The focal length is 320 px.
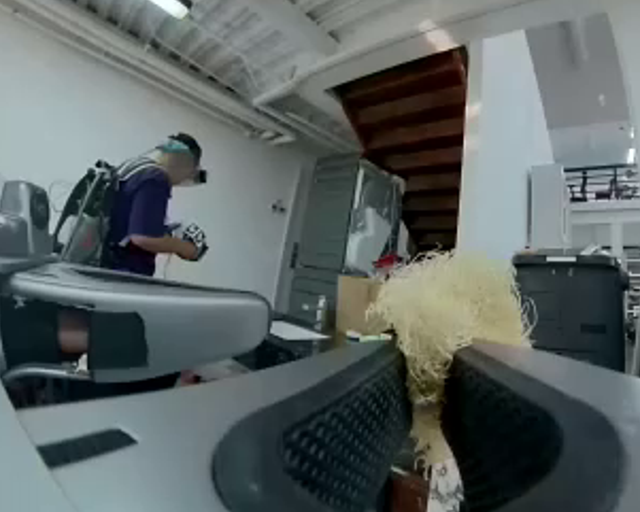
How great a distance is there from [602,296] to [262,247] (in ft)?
12.341

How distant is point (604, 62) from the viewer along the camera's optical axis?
7.050ft

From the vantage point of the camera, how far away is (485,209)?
1.598 m

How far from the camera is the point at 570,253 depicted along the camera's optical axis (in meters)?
1.192

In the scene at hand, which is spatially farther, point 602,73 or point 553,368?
point 602,73

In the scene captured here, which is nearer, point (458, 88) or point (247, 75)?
point (458, 88)

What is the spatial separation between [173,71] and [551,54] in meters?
4.145

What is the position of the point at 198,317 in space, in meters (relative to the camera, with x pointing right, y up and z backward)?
(-0.046, -0.024, -0.127)

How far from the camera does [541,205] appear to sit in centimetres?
223.5

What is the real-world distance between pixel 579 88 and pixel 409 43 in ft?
9.084

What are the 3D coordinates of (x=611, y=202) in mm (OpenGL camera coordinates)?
(5156, 725, -4155)

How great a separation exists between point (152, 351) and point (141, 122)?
386.1cm

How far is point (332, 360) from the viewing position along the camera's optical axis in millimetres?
99

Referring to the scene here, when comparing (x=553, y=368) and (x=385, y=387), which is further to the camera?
(x=385, y=387)

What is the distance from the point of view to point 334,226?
93.03 inches

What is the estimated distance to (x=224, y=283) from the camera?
3.986m

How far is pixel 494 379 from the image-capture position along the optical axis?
0.259 ft

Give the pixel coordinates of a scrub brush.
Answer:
(451, 309)
